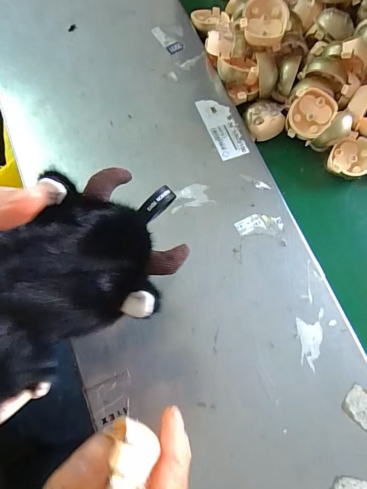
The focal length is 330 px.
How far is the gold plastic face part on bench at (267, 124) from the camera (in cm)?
38.0
